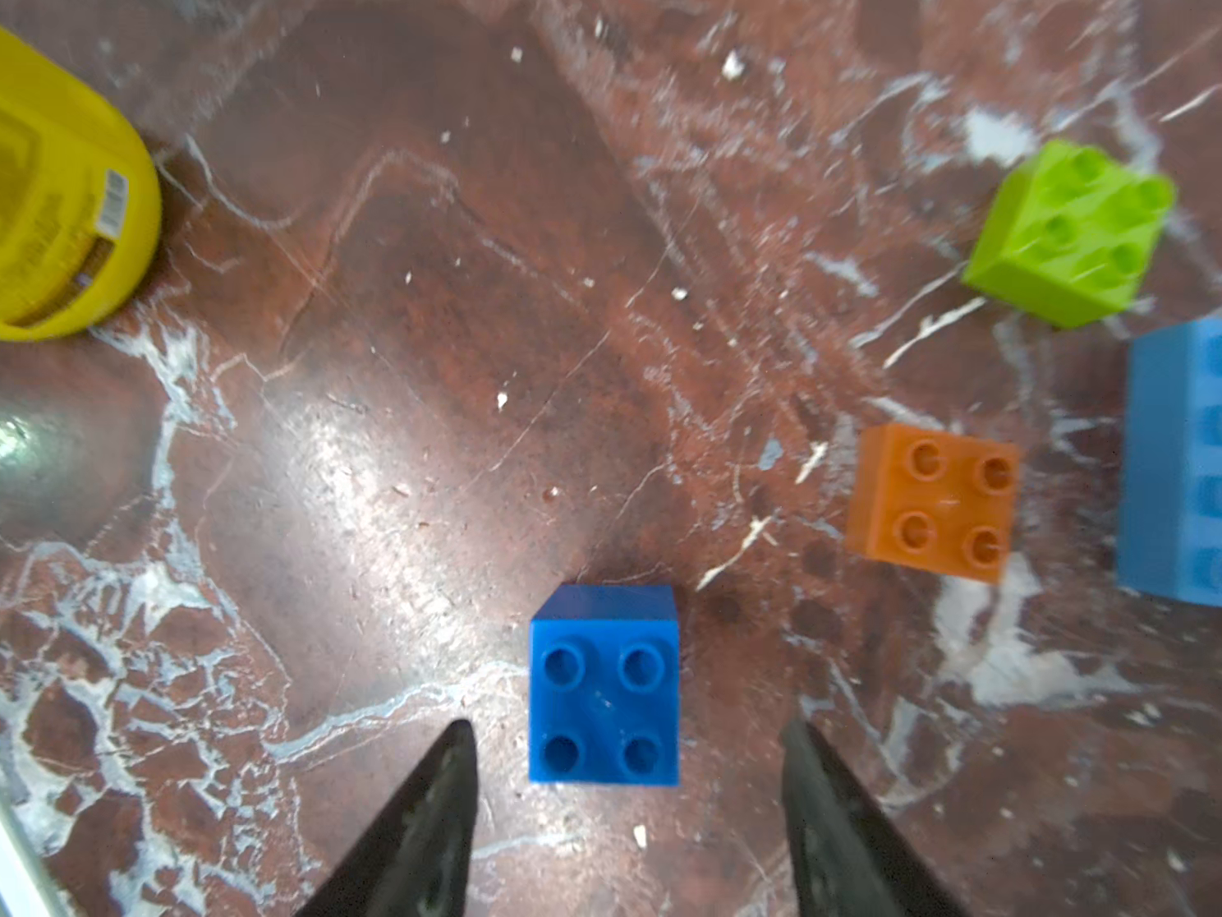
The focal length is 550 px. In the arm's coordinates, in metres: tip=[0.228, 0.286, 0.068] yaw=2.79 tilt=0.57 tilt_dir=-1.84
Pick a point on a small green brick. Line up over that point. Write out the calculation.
Small green brick: at (1074, 223)
Where the gripper would land: (636, 701)
Gap right in the image ≈ 0.104 m
Gap up in the image ≈ 0.100 m
Image right, in the arm's axes = (cos(yaw), sin(yaw)) = (cos(2.79), sin(2.79)) = (-0.939, 0.344)
Image up, in the arm's axes = (-sin(yaw), cos(yaw)) = (-0.344, -0.939)
Move = gap right × image right + gap up × image up = 0.104 × (-0.939, 0.344) + 0.100 × (-0.344, -0.939) = (-0.132, -0.058) m
Target = tip + move = (0.228, 0.286) + (-0.132, -0.058) = (0.096, 0.228) m
Length of the move = √((-0.132)² + (-0.058)²) = 0.144 m
Lined up before moving (within 0.02 m)? 0.144 ≥ 0.02, so no
